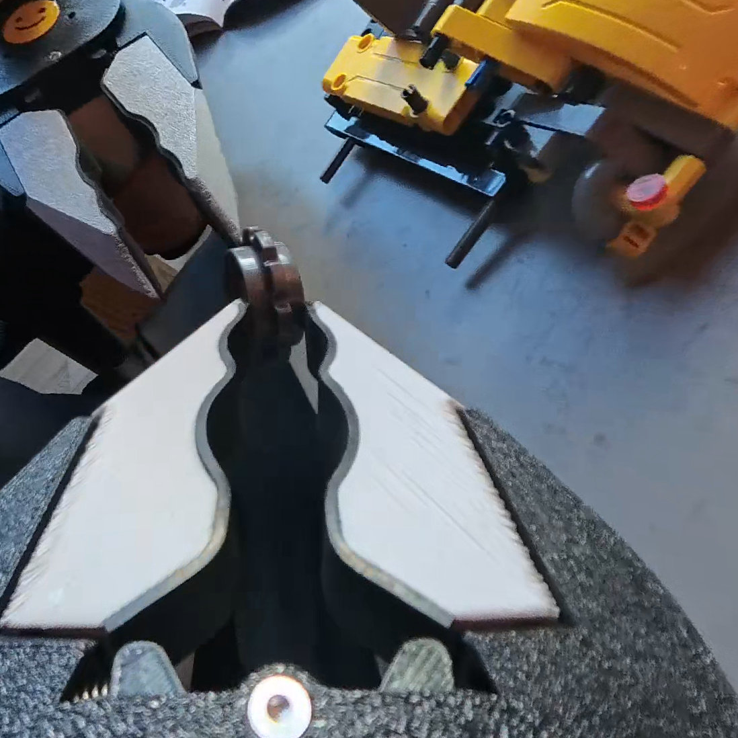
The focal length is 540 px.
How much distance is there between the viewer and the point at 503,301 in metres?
0.173

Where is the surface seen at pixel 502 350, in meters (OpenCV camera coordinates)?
(0.037, -0.006, 0.167)

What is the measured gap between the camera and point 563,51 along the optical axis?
0.146 metres

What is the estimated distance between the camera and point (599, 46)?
5.35 inches

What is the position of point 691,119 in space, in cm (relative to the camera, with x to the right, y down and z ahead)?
(7.3, -5.8, 13.9)

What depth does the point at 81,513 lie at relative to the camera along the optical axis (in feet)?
0.234

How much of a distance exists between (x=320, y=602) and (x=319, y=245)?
13.7cm

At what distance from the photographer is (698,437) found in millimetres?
135

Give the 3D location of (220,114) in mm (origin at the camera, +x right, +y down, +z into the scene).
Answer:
(-93, -157, 321)

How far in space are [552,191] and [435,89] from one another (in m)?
0.049

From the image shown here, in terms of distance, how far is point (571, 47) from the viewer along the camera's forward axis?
0.142m

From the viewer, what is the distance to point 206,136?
0.583 feet

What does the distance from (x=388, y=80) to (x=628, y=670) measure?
0.608ft

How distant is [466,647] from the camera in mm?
65

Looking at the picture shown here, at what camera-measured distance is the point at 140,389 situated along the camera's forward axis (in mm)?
96
